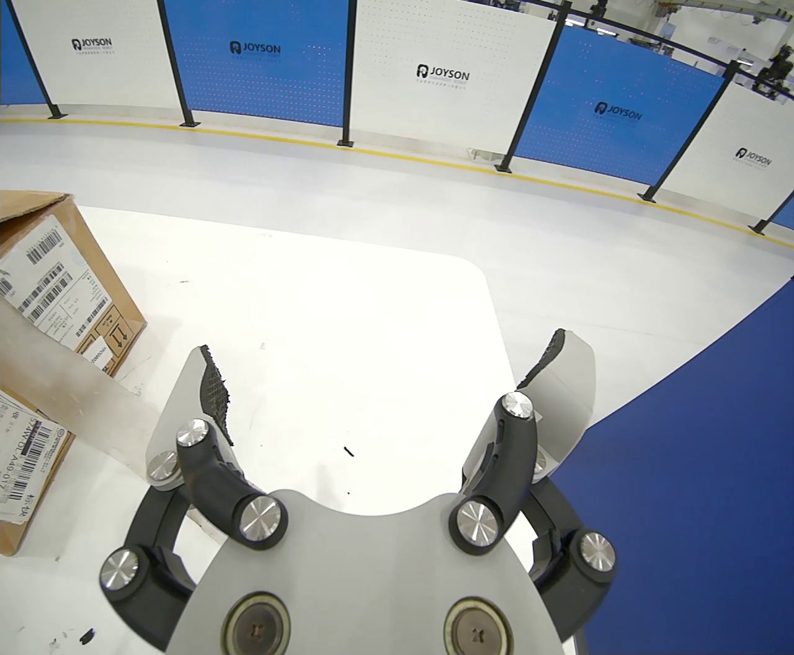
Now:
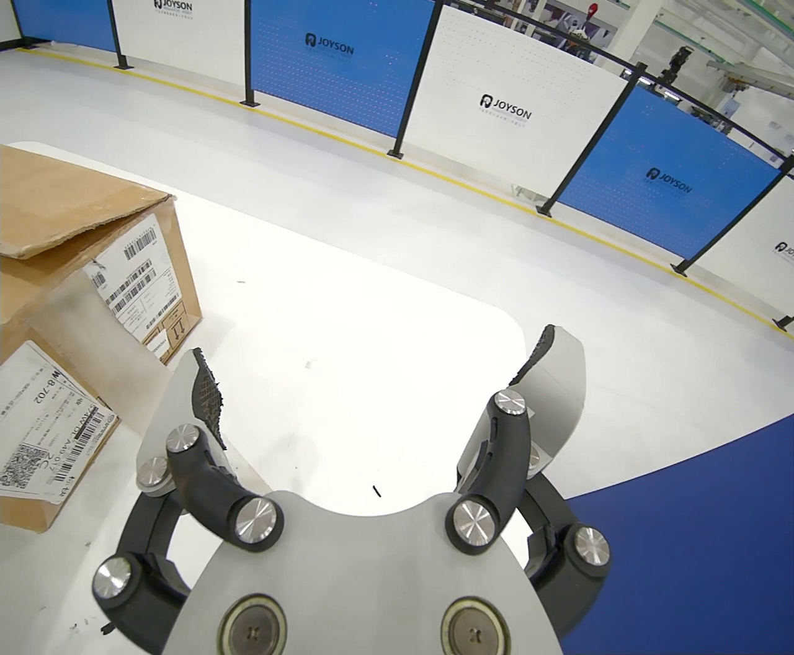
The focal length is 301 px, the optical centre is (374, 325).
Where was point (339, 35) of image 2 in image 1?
[261, 36]
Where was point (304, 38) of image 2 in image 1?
[228, 47]
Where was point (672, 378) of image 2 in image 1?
[660, 302]
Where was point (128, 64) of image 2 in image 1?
[61, 113]
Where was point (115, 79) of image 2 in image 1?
[51, 129]
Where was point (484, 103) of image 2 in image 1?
[420, 73]
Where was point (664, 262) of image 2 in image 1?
[631, 193]
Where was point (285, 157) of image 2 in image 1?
[235, 169]
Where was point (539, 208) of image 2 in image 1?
[498, 166]
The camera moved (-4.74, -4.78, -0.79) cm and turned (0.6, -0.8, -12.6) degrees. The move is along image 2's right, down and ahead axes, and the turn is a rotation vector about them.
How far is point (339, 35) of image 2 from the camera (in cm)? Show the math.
Same point in image 1: (261, 36)
Lens distortion: too large to triangulate
Estimated depth ≈ 210.4 cm
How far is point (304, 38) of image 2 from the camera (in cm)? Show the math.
Same point in image 1: (228, 47)
Lens distortion: too large to triangulate
Estimated depth ≈ 217.4 cm
